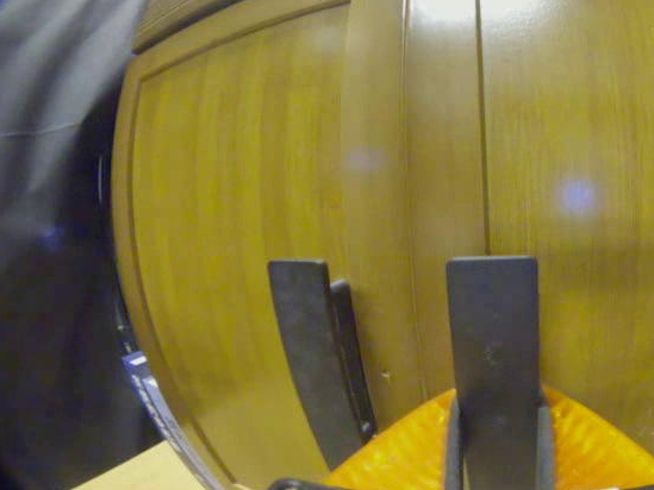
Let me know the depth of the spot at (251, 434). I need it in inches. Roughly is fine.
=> 11
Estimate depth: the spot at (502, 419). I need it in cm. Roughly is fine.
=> 11
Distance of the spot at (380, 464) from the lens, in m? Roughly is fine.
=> 0.09
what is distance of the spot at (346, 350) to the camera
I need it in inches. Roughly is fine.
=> 7
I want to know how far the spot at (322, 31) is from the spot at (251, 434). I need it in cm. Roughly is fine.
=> 31
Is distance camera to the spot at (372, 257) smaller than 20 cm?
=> yes
